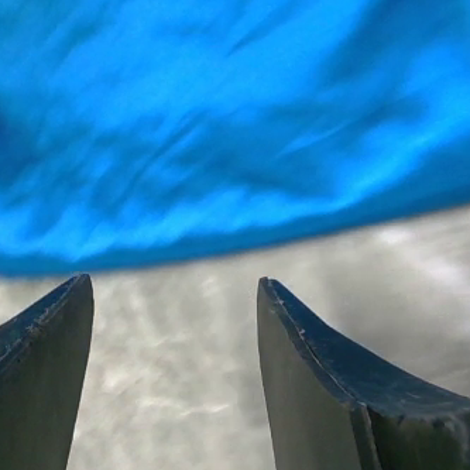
1. Along the gripper's pointing direction, would the cloth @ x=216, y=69 lie beyond a 7.9 in advance? Reply YES or NO.
NO.
2. Is the cloth on the gripper's right or left side?
Relative to the end effector, the cloth falls on the right.
